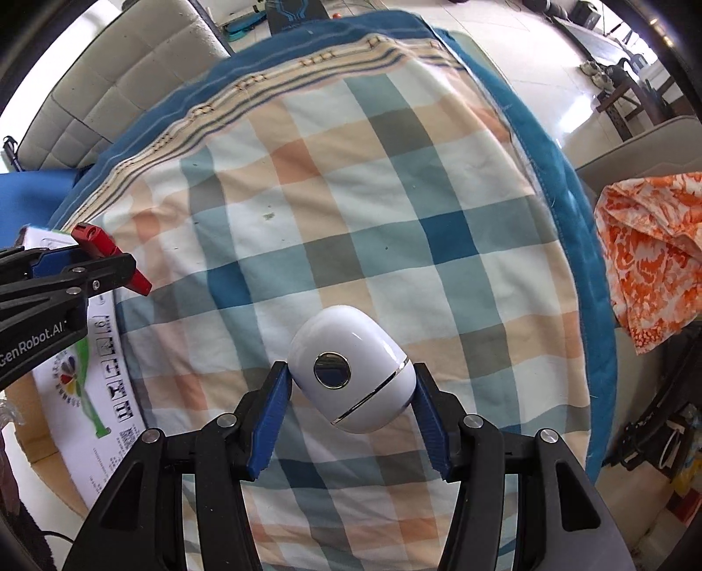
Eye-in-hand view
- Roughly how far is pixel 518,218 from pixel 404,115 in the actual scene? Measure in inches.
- 3.7in
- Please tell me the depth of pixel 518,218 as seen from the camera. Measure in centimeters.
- 13.2cm
